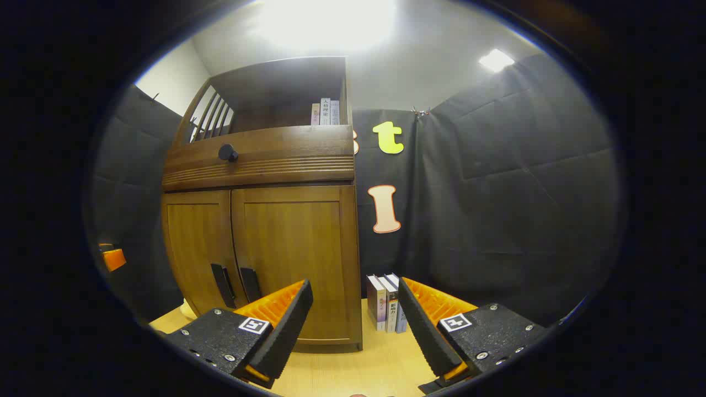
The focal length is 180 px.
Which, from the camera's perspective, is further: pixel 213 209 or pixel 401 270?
pixel 401 270

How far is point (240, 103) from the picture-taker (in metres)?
0.65

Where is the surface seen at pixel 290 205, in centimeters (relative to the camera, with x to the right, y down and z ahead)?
(-12.9, 0.7, 34.7)

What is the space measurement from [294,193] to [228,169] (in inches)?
7.10

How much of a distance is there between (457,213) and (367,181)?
1.915ft

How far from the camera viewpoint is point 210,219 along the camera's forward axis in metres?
0.32

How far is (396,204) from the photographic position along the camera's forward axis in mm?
1073

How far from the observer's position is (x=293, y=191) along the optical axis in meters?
0.35

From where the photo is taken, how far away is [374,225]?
3.468 ft

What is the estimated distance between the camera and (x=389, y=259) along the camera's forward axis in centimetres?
104.5

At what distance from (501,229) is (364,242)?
29.78 inches

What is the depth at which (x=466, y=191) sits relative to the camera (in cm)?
64.8

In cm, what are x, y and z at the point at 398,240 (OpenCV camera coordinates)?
(27.5, 26.3, 105.3)

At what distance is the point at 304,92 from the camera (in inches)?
26.07

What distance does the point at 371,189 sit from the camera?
1078mm

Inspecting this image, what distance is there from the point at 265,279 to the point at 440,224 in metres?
0.76

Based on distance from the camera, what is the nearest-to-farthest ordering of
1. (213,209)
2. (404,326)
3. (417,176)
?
1. (213,209)
2. (404,326)
3. (417,176)

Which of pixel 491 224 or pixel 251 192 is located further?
pixel 491 224

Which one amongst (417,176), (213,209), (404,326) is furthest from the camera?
(417,176)

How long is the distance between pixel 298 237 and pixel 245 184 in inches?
6.93

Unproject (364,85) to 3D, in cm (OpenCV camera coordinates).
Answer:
(8.1, -105.6, 111.1)

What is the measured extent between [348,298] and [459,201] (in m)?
0.63

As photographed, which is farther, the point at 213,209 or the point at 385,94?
the point at 385,94
